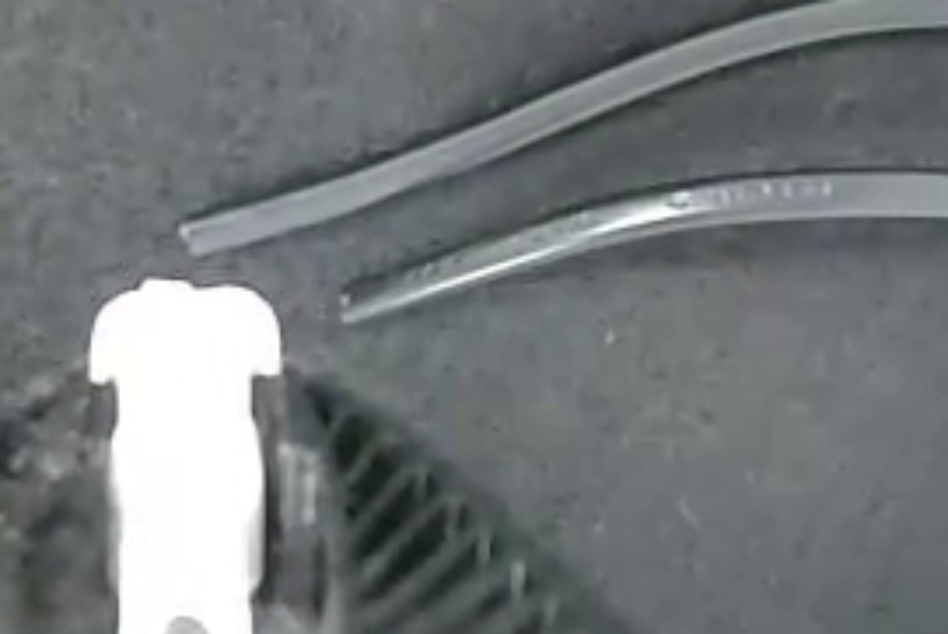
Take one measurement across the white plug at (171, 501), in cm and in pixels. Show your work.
Actual size: about 1.2 cm
Edge pixels: (110, 496), (264, 511)
Apparent size = sqrt((264 - 110)^2 + (511 - 496)^2) = 155 px
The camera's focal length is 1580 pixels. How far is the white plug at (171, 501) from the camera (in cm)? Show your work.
Depth = focal length * actual size / apparent size = 1580 * 1.2 / 155 = 12.2 cm
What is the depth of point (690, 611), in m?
0.20
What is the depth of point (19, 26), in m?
0.17
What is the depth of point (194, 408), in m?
0.12
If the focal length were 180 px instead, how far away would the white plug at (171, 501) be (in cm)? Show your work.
Depth = focal length * actual size / apparent size = 180 * 1.2 / 155 = 1.4 cm
